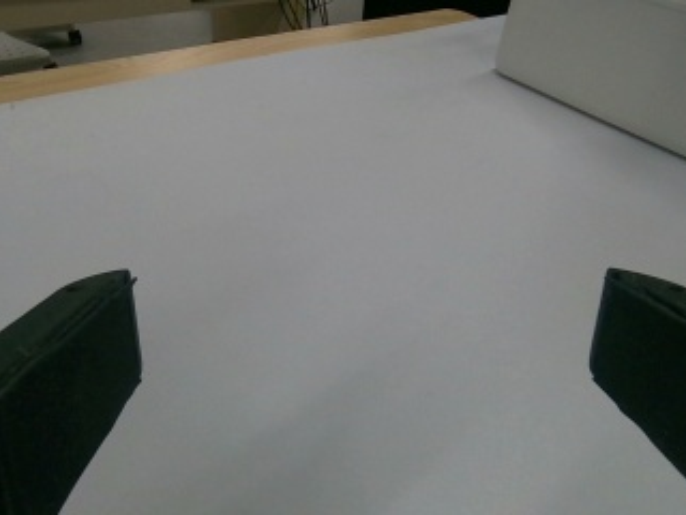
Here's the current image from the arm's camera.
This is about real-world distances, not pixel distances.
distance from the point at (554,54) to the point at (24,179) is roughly 409 millimeters
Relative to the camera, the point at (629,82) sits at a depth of 372 millimeters.
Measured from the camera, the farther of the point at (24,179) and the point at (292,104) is the point at (292,104).
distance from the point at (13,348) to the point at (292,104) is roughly 324 millimeters
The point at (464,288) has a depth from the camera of 234 millimeters.
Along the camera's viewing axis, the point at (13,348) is 59 millimeters out.
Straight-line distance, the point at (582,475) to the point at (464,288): 93 millimeters.
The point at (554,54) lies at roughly 404 millimeters from the camera.
